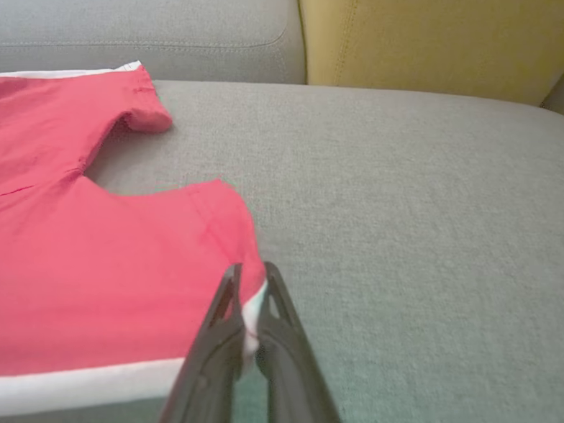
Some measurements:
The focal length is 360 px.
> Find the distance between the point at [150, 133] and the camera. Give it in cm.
roughly 29.5 centimeters
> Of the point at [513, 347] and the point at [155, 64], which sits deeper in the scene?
the point at [155, 64]
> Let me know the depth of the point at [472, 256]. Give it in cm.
roughly 24.1 centimeters
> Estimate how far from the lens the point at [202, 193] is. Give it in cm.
roughly 23.8 centimeters
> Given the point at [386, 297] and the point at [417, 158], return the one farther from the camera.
the point at [417, 158]
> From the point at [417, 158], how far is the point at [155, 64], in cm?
roughly 36.3 centimeters
